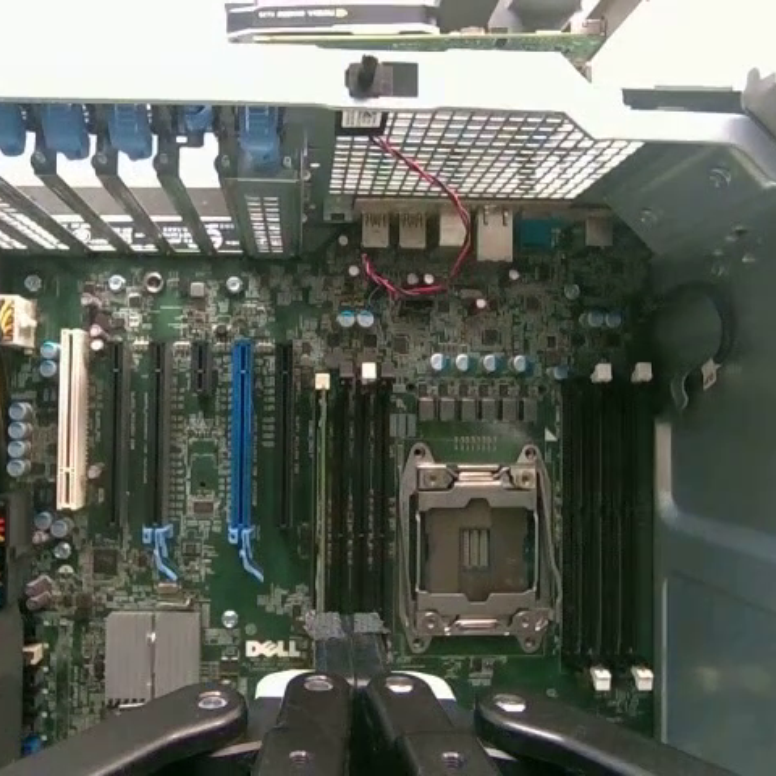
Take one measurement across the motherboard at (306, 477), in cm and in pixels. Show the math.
Physical span ≈ 31.3 cm
Edge pixels: (20, 483), (649, 472)
Apparent span = √((649 − 20)² + (483 − 472)²) = 629 px
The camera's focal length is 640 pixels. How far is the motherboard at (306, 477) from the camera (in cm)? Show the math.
Distance = focal length × physical span ÷ apparent span = 640 × 31.3 ÷ 629 = 31.8 cm
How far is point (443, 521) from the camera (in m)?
0.313
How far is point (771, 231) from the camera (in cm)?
23.1
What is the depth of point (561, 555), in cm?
31.6
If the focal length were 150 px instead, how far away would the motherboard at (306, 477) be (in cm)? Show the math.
Distance = focal length × physical span ÷ apparent span = 150 × 31.3 ÷ 629 = 7.5 cm
